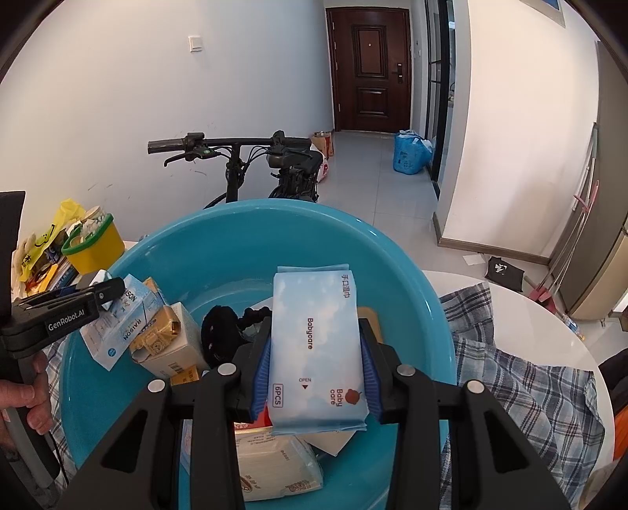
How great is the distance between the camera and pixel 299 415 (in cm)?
8.4

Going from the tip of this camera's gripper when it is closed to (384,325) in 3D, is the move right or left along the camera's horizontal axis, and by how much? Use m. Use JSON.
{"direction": "right", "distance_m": 0.058}

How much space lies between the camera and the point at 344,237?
227mm

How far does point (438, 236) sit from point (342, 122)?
287.0 centimetres

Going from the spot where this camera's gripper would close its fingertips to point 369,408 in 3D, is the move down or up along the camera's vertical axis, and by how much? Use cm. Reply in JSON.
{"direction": "down", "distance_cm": 1.9}

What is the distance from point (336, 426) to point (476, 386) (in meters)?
0.06

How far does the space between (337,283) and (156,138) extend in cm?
101.3

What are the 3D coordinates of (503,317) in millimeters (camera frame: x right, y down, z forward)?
(244, 71, 232)

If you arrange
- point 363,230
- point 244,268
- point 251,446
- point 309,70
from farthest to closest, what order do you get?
1. point 309,70
2. point 244,268
3. point 363,230
4. point 251,446

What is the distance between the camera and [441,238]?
4.538 feet

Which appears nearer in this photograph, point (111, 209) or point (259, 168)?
point (111, 209)

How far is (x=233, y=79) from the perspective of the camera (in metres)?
1.05

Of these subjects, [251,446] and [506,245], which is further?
[506,245]

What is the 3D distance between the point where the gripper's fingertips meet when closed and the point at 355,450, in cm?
10.5

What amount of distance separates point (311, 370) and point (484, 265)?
62.87 inches

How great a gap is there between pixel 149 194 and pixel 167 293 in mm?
752

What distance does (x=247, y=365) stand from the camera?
0.263ft

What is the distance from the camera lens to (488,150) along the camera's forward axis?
2.980 feet

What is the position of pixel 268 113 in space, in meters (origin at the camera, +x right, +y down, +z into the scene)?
(-0.333, -1.101, 1.525)

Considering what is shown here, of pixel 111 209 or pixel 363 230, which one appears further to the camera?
pixel 111 209

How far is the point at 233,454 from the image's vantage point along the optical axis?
0.05 meters

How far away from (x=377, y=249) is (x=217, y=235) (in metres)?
0.18

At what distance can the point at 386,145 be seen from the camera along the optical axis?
286.4 cm

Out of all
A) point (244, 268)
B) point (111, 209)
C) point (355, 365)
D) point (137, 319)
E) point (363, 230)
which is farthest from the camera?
point (111, 209)

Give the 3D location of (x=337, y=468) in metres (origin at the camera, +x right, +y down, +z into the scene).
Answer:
(0.018, 0.152, 0.129)

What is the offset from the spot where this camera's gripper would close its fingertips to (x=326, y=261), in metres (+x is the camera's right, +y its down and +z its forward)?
(0.012, -0.038, 0.116)

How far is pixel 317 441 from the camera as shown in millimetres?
136
